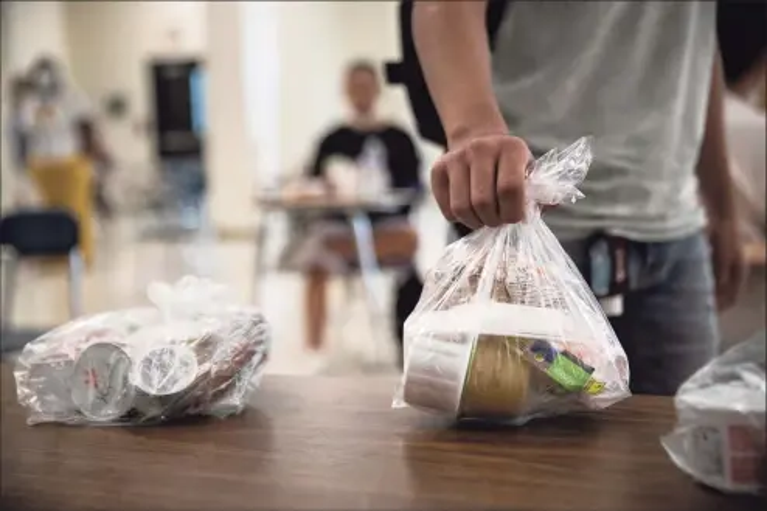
- depth from camera for the can with label located at (103,382)
[centimeters] Round it. Write numbers in words.
- One hundred fifty centimetres
- I want to know how far the clear plastic bag located at (513,319) is from the camera. [centimeters] Round it. Write numbers in words.
- One hundred forty centimetres
- Report the depth value at pixel (463,420). [centimeters] Round it. Write numbers in words.
- One hundred forty-three centimetres
- What's the distance to pixel (642,103) from the camera position? [centimeters] Round it. Write numbers in words.
- One hundred seventy-four centimetres
- Compute the norm of the vector from the can with label located at (103,382) to the clear plastic bag located at (513,319). [centimeters] Round it. Write numbers in words.
- Forty-three centimetres
- Looking at this photo, what's the depth of pixel (494,325)? [centimeters] Round it. Write numbers in words.
- One hundred forty centimetres
